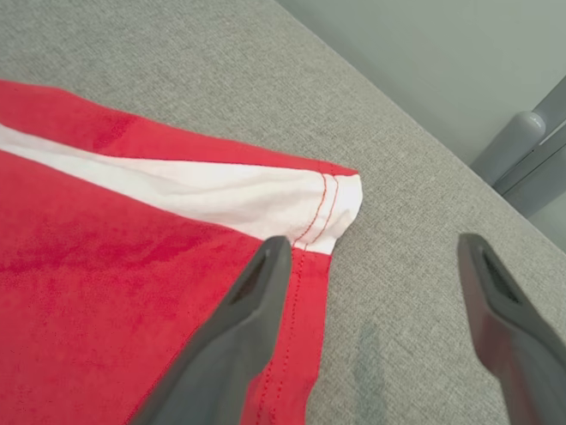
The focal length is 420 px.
<question>Determine whether the garment near (24,292) or pixel (382,333) is closer to the camera.</question>
<answer>The garment near (24,292)</answer>
<question>Depth reading at pixel (86,63)?</question>
<answer>21.4 centimetres</answer>
<question>dist pixel (86,63) to pixel (1,116)?</question>
<answer>5.5 centimetres</answer>
<question>How far from the camera would you say pixel (1,116) is?</question>
<answer>17.3 centimetres</answer>
